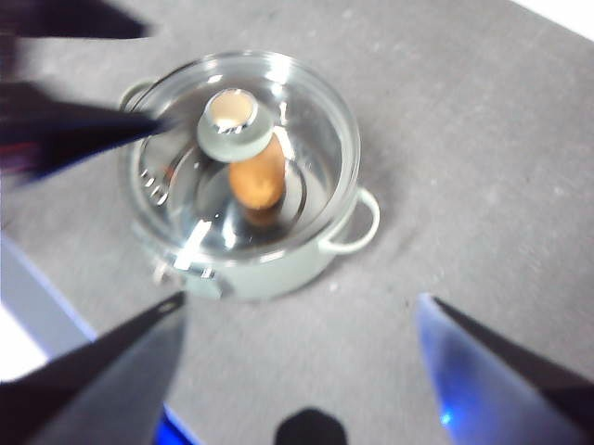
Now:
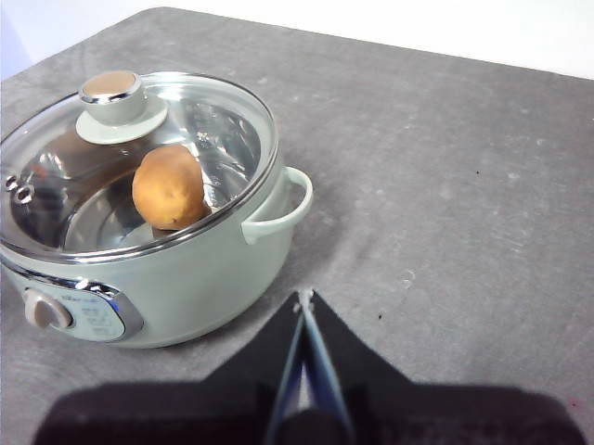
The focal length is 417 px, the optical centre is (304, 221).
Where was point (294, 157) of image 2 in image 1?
[363, 124]
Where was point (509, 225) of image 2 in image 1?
[536, 243]
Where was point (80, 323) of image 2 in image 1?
[189, 286]
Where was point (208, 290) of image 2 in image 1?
[284, 277]
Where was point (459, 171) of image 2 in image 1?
[512, 175]
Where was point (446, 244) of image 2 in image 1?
[478, 249]
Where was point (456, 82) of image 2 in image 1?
[542, 60]
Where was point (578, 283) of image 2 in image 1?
[573, 309]
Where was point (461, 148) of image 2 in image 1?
[522, 148]
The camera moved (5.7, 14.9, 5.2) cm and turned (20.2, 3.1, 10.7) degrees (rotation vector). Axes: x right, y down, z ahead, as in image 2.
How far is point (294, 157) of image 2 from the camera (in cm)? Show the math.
Match in image 1: (363, 124)
Lens distortion: small
With the camera's turn undone = (363, 124) rotated by (-20.2, -3.1, -10.7) degrees = (334, 265)
Disparity in y = 265 - 157 = 108 px
Pixels from centre = 265 - 221 = 44 px
Depth = (focal length × move down - pixels from centre × move ahead) / disparity = (417 × 14.9 - 44 × 5.2) / 108 = (6213.3 - 228.8) / 108 = 5984.5 / 108 = 55.4 cm
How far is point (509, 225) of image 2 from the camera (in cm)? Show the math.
Match in image 1: (536, 243)
Lens distortion: small
With the camera's turn undone = (536, 243) rotated by (-20.2, -3.1, -10.7) degrees = (535, 351)
Disparity in y = 351 - 225 = 126 px
Pixels from centre = 351 - 221 = 130 px
Depth = (focal length × move down - pixels from centre × move ahead) / disparity = (417 × 14.9 - 130 × 5.2) / 126 = (6213.3 - 676) / 126 = 5537.3 / 126 = 43.9 cm
